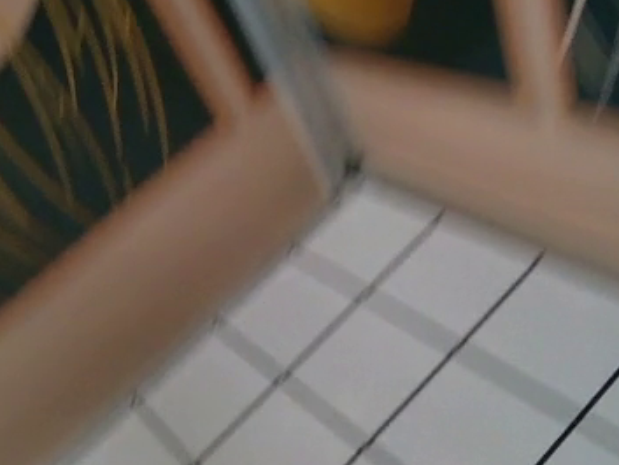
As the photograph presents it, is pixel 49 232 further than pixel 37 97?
Yes

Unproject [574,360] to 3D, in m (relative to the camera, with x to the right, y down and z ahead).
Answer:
(0.178, 0.087, 0.479)

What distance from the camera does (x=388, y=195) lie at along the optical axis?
2.175 ft

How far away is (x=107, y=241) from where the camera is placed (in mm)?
621

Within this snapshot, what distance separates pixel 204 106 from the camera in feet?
2.106

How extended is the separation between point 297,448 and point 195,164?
0.286 metres

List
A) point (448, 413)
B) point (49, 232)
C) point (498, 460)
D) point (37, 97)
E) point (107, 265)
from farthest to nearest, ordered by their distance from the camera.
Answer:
point (107, 265) → point (49, 232) → point (37, 97) → point (448, 413) → point (498, 460)

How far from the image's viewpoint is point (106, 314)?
64.0cm

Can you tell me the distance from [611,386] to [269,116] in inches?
15.50

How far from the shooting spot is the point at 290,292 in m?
0.624

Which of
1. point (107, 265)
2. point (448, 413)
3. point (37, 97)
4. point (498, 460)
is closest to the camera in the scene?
point (498, 460)

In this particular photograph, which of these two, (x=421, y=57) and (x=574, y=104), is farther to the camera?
(x=421, y=57)

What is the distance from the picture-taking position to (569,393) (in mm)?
463

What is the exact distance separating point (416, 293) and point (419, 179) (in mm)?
134

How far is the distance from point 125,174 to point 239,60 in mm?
149

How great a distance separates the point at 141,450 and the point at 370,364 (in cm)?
20.5

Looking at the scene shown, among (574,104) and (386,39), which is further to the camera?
(386,39)

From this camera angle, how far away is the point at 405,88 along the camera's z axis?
60.3 cm

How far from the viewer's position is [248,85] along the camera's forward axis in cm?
66.3

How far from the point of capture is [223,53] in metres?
0.635

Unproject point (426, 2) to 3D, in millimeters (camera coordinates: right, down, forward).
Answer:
(82, -162, 512)

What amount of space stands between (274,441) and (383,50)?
1.076ft

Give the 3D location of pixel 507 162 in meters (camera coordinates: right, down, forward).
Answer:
(0.154, -0.054, 0.565)
